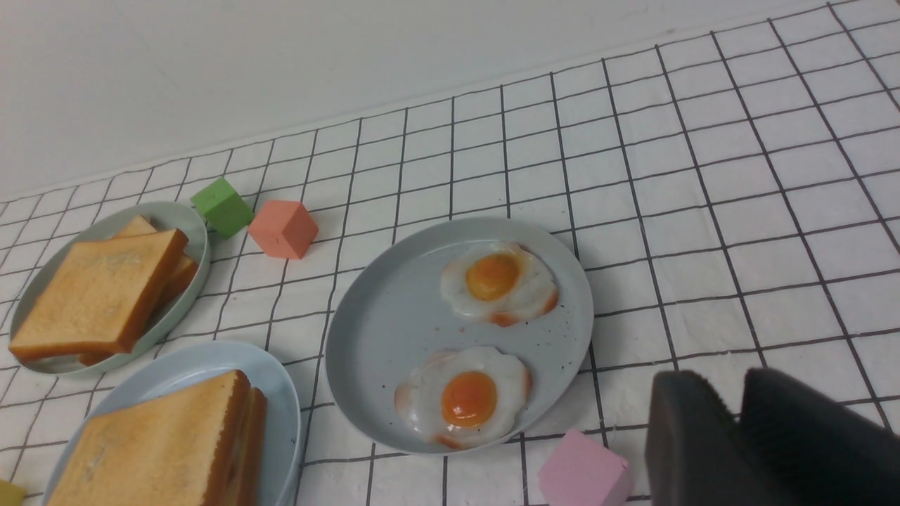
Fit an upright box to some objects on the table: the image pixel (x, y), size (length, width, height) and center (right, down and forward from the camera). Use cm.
1. gray plate: [394, 316], [18.3, 16.7, 1.5], [0.5, 4.8, 43.9] cm

